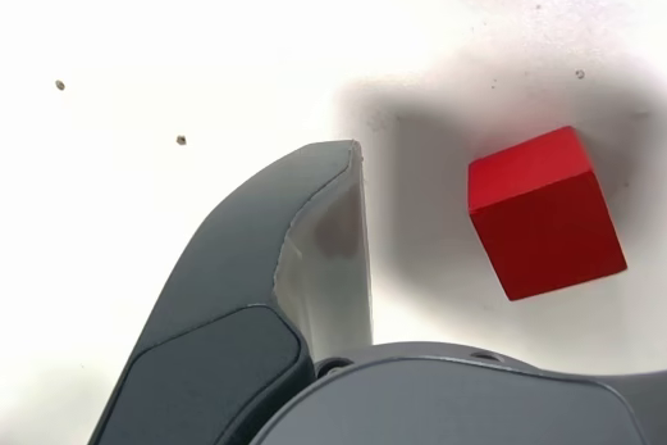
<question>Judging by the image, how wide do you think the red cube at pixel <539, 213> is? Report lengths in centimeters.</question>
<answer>3.9 cm</answer>
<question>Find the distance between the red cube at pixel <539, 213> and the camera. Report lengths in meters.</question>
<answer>0.159 m</answer>
